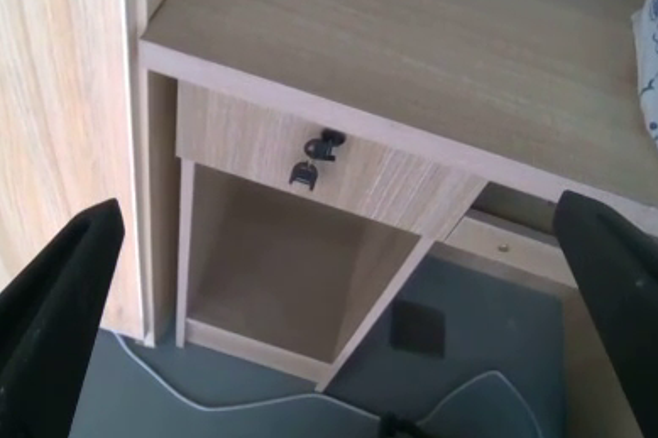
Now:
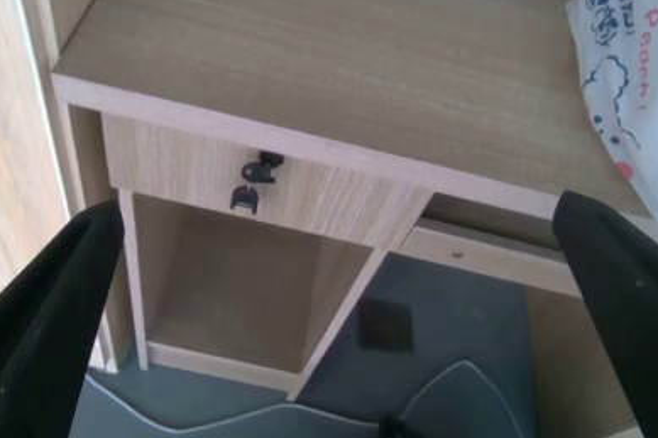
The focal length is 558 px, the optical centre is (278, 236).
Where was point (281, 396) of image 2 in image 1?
[310, 386]
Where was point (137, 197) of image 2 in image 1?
[199, 168]
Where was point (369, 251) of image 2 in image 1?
[416, 239]
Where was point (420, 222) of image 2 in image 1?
[470, 212]
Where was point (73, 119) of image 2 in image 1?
[151, 85]
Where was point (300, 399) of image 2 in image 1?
[328, 391]
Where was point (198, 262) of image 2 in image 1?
[241, 248]
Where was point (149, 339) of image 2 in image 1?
[189, 315]
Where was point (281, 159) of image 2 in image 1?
[343, 138]
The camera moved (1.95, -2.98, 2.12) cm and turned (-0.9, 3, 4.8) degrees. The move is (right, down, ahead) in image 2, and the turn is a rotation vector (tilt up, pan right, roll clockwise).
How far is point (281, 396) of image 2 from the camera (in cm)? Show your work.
Same point in image 1: (310, 386)
Lens distortion: small
With the camera's turn undone = (310, 386) rotated by (0.9, -3, -4.8) degrees = (293, 374)
Shift in y = 374 - 396 = -22 px
Pixels from centre = 374 - 236 = 138 px
Depth = (focal length * move down - pixels from centre * move ahead) / shift = (558 * (-2.98) - 138 * 2.12) / (-22) = (-1662.84 - 292.56) / (-22) = -1955.4 / (-22) = 88.9 cm
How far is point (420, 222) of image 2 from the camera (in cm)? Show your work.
Same point in image 1: (470, 212)
Lens distortion: small
With the camera's turn undone = (470, 212) rotated by (0.9, -3, -4.8) degrees = (435, 189)
Shift in y = 189 - 222 = -33 px
Pixels from centre = 189 - 236 = -47 px
Depth = (focal length * move down - pixels from centre * move ahead) / shift = (558 * (-2.98) - (-47) * 2.12) / (-33) = (-1662.84 - (-99.64)) / (-33) = -1563.2 / (-33) = 47.4 cm
